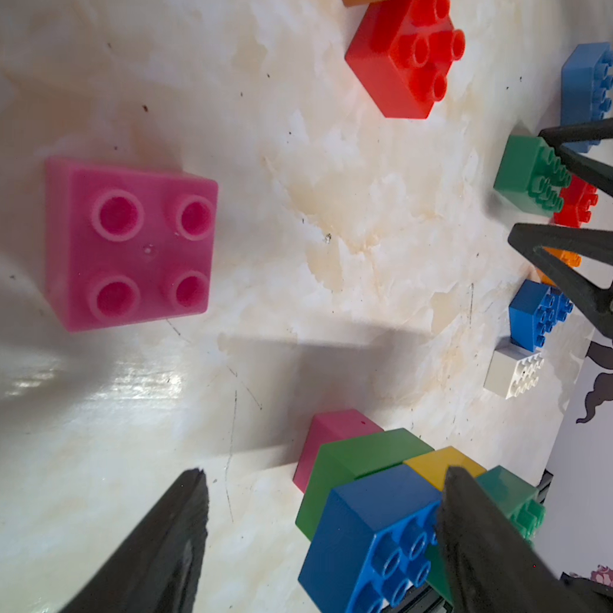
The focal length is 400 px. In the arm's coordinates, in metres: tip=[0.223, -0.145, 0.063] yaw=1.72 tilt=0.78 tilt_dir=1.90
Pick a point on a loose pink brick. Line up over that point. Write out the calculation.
Loose pink brick: at (126, 244)
Where the gripper would land: (211, 395)
Offset right in the image ≈ -0.025 m
Offset up in the image ≈ 0.058 m
Image right, in the arm's axes = (cos(yaw), sin(yaw)) = (cos(1.72), sin(1.72)) = (-0.149, 0.989)
Image up, in the arm's axes = (-sin(yaw), cos(yaw)) = (-0.989, -0.149)
Move = offset right × image right + offset up × image up = -0.025 × (-0.149, 0.989) + 0.058 × (-0.989, -0.149) = (-0.054, -0.033) m
Target = tip + move = (0.223, -0.145) + (-0.054, -0.033) = (0.169, -0.178) m
Distance to move = √((-0.054)² + (-0.033)²) = 0.063 m
Already lined up (within 0.02 m)? 0.063 ≥ 0.02, so no
